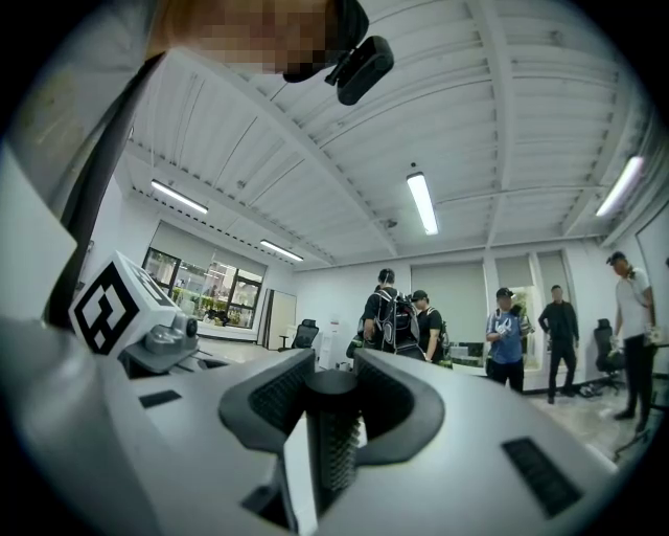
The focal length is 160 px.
Between point (473,361) and point (192,264), the lens is nearest to point (473,361).
Going straight from point (256,321) to point (205,233) covers 299 centimeters.
Point (256,321) lies at roughly 452 centimeters from the camera.
Looking through the camera, point (339,157) is about 161 centimeters away.
